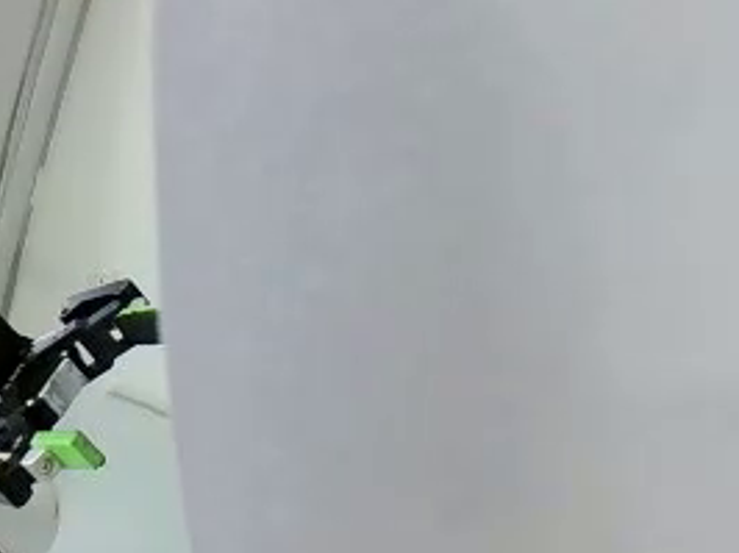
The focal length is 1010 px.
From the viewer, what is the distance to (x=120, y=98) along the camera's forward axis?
14.616ft

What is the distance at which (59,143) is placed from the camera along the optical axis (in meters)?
4.50

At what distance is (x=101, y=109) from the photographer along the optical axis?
4465mm

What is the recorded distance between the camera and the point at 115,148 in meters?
4.49
